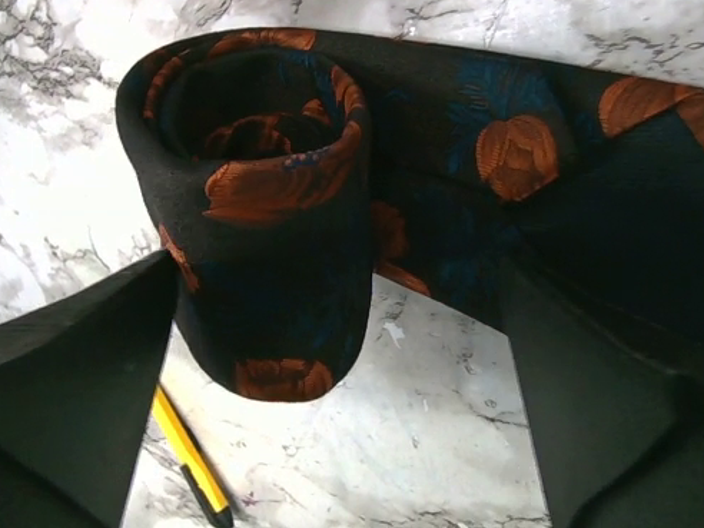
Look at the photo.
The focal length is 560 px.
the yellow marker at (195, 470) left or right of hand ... left
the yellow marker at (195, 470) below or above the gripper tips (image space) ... below
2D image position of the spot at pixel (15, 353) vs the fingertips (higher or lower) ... lower
